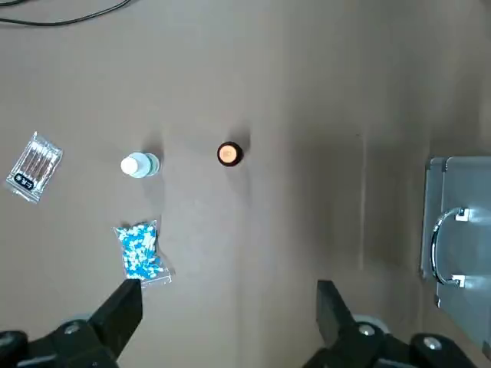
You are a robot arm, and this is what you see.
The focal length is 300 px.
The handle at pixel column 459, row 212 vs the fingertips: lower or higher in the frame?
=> higher
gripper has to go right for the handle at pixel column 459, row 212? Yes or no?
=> yes
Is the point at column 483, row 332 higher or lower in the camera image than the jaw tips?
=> lower
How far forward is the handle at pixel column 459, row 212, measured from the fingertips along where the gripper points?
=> 10.6 in
